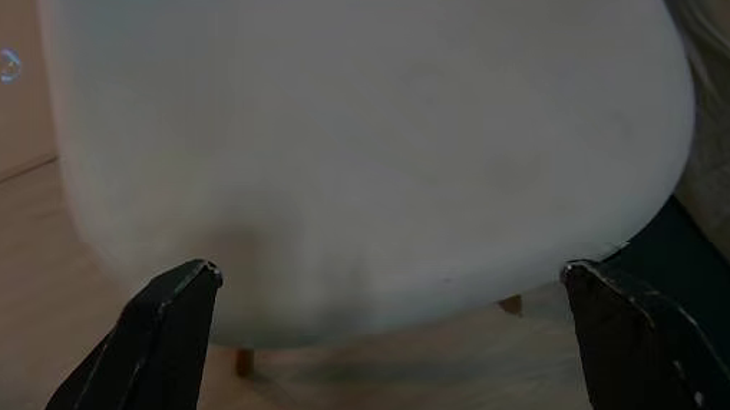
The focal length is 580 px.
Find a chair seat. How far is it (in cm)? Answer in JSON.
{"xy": [389, 96], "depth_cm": 41.4}
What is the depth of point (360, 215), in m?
0.38
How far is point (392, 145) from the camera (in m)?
0.40
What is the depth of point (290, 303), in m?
0.36
